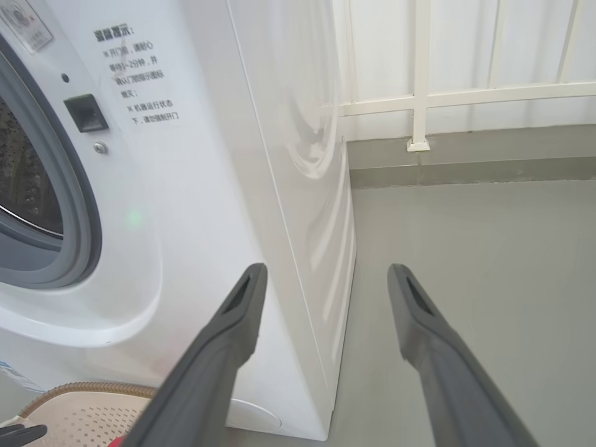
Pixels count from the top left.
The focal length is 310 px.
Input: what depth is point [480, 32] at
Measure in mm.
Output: Approximately 906 millimeters
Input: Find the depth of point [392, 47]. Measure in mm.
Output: Approximately 987 millimeters
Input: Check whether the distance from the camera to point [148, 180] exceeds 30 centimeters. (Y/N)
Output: N
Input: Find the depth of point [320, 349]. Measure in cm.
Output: Approximately 36.6 centimeters
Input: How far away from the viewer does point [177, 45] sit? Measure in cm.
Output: Approximately 15.3 centimeters
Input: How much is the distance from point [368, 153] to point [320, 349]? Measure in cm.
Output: Approximately 89.2 centimeters
